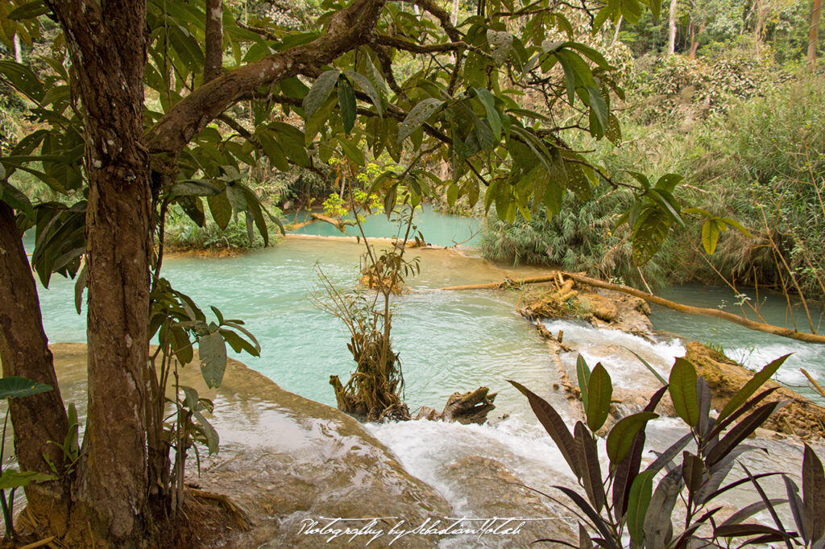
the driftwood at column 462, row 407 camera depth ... 431cm
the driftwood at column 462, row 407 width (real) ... 26cm
